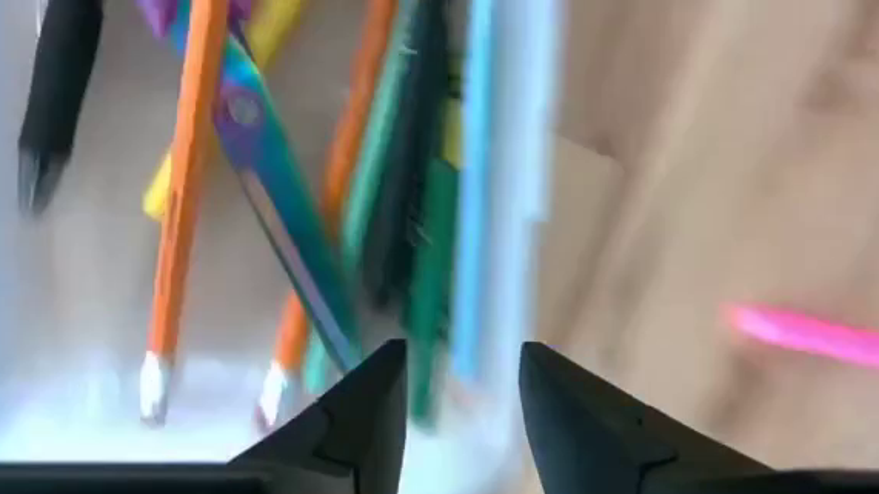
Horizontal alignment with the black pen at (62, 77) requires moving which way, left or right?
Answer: left
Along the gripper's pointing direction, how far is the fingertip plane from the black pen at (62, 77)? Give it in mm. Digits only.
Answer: 32
